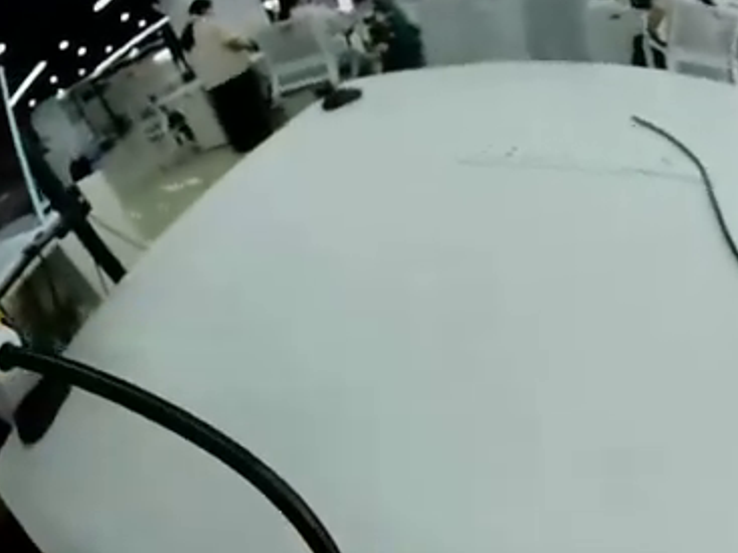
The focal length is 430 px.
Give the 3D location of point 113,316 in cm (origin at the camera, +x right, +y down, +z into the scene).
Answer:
(-33.5, 4.0, 48.9)

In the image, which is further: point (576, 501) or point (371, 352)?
point (371, 352)

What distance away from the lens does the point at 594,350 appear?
25.4 cm

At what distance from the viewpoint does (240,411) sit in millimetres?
299

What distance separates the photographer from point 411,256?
0.39 meters

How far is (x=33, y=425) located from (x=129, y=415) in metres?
0.16

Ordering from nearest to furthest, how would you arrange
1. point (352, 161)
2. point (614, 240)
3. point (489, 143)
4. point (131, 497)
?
point (131, 497) < point (614, 240) < point (489, 143) < point (352, 161)

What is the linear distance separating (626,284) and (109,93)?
20.239 ft

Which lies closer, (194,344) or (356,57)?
(194,344)

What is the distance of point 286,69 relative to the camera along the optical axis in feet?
9.09

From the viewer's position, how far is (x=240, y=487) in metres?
0.25

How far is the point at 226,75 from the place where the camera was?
3150 mm

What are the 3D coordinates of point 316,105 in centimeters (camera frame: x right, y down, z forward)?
(-11.8, -42.6, 98.6)

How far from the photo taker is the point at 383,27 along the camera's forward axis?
90.91 inches

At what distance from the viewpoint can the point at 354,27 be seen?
302.7 centimetres

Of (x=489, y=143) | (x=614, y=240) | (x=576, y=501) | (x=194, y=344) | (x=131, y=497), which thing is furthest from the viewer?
(x=489, y=143)

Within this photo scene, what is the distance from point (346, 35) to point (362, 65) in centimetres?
27.9

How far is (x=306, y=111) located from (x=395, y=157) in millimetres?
487

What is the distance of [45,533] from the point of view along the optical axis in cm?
24.6

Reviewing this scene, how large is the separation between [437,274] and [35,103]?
6018 millimetres

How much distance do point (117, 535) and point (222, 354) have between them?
0.18 metres

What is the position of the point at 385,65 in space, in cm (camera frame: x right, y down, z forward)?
(12.0, -130.1, 237.5)

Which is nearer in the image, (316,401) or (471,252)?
(316,401)
